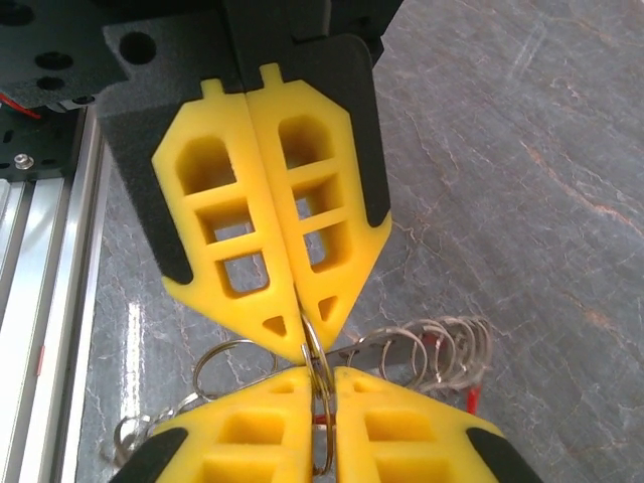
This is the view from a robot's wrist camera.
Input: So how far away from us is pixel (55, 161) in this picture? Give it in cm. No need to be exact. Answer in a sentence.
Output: Pixel (55, 161) is at a depth of 33cm.
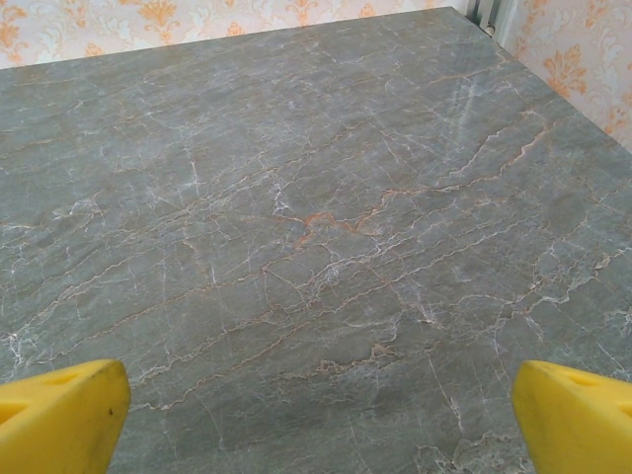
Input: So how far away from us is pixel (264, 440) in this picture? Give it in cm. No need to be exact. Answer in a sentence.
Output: Pixel (264, 440) is at a depth of 15cm.
